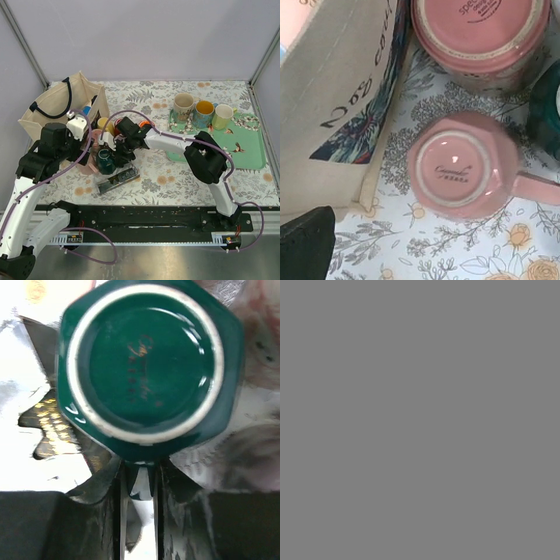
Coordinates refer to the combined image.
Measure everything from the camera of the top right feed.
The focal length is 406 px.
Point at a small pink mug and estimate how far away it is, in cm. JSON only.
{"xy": [462, 166], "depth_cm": 24.9}
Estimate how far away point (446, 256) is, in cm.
36.8
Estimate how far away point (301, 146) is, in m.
0.192
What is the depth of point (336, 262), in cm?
39.0
